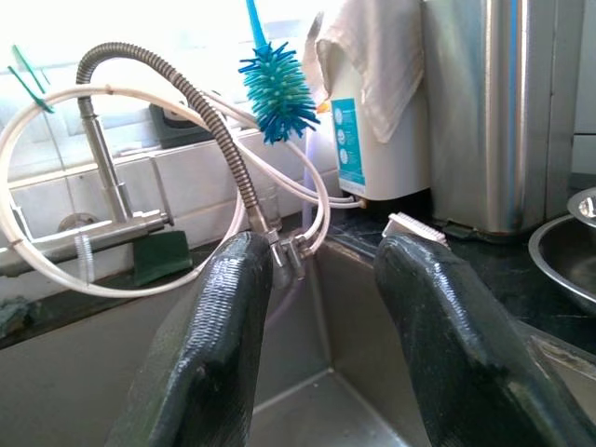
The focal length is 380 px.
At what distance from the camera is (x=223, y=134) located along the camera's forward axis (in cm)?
31.0

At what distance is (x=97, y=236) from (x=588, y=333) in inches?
16.44

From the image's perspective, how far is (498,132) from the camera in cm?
32.7

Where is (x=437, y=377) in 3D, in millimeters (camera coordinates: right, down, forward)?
(25, 29, 68)

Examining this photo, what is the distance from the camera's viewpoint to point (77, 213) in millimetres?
397

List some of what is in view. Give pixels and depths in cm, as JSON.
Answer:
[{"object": "coiled spring tap", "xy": [207, 111], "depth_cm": 31.0}]

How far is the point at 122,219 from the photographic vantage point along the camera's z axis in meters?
0.39

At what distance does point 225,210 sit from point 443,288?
43.6cm

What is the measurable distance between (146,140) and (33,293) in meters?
0.22

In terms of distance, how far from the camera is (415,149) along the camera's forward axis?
1.377ft

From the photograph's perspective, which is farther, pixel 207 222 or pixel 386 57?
pixel 207 222

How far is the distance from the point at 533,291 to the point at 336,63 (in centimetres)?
29.9

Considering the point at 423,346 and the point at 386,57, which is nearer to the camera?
the point at 423,346

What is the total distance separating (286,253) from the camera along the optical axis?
0.34 metres

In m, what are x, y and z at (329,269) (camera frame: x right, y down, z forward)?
(0.033, 0.058, 0.452)

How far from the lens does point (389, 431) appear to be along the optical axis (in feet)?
1.43

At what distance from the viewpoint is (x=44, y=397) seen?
0.38 meters

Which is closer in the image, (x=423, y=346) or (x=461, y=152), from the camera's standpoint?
(x=423, y=346)
